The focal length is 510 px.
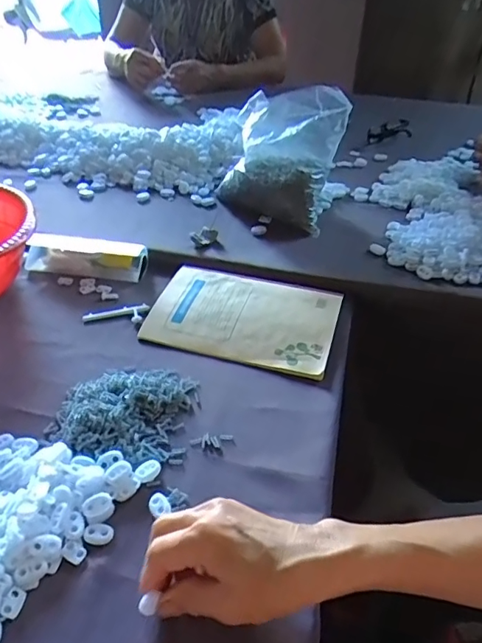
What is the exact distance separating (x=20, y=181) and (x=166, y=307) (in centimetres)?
44.5

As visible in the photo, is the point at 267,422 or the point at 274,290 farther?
the point at 274,290

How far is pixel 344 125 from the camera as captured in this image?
0.758 meters

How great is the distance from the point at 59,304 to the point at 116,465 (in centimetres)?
27.0

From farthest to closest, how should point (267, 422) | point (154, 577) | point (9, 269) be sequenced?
point (9, 269) → point (267, 422) → point (154, 577)

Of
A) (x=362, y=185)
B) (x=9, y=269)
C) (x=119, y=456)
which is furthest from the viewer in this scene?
(x=362, y=185)

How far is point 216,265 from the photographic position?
0.679 meters

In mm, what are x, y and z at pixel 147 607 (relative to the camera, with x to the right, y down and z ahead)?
(-60, 182, 327)

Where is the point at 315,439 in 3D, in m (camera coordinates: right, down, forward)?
(0.068, 0.106, 0.462)

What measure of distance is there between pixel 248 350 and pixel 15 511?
0.270 metres

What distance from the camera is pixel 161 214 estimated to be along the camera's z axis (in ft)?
2.608

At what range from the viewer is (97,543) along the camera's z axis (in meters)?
0.383

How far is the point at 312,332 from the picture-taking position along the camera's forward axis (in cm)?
56.8

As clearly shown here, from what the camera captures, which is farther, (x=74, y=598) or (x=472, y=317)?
(x=472, y=317)

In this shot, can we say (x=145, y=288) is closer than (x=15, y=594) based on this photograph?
No

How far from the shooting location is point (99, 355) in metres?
0.546

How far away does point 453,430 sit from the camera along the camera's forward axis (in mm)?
776

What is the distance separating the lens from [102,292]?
2.114 feet

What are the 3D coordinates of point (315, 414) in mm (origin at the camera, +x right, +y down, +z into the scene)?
(71, 88, 487)

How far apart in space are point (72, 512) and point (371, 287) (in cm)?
42.9

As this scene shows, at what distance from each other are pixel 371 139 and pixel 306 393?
694 mm

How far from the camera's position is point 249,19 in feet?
4.981

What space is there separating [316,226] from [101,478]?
477 millimetres
